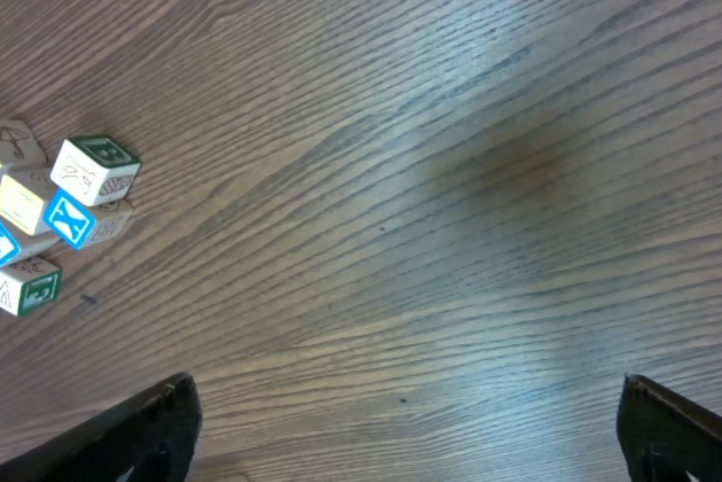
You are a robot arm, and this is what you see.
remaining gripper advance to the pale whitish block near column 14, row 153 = 20 cm
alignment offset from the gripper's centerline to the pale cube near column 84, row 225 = left 20 cm, down 3 cm
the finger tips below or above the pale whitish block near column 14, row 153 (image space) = below
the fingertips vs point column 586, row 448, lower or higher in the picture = higher
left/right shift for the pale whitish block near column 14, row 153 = left 25 cm
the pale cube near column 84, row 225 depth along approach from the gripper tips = 17 cm
